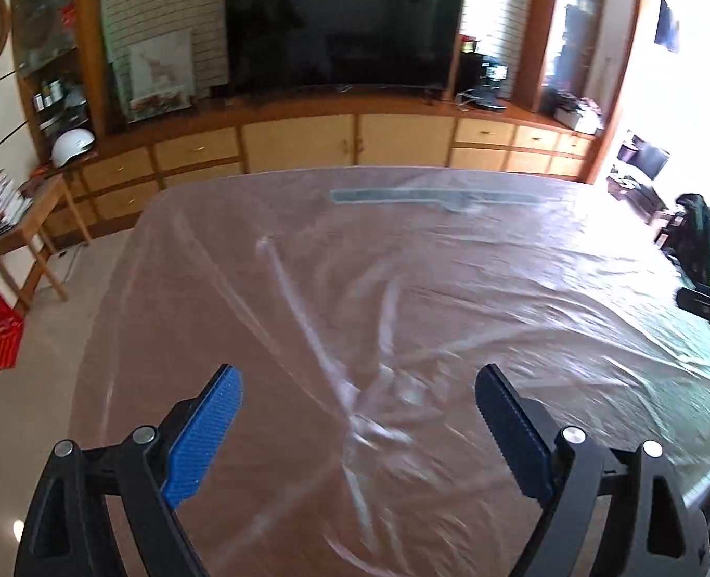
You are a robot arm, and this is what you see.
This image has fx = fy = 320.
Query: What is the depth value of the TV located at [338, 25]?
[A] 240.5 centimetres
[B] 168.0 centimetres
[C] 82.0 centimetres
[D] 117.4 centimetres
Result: [D] 117.4 centimetres
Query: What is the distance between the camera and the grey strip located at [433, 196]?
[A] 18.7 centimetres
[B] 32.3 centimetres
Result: [B] 32.3 centimetres
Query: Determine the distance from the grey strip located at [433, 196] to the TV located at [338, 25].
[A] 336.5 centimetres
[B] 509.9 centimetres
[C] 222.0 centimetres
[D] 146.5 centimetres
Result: [D] 146.5 centimetres
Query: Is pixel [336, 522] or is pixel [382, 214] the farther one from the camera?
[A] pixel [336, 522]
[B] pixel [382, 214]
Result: [B] pixel [382, 214]
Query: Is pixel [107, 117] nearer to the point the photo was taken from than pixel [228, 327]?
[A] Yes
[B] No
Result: [B] No
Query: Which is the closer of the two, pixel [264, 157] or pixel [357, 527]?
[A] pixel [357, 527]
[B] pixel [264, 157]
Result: [A] pixel [357, 527]
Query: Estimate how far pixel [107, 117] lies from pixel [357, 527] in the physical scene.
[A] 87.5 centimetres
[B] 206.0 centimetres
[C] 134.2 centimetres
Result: [B] 206.0 centimetres
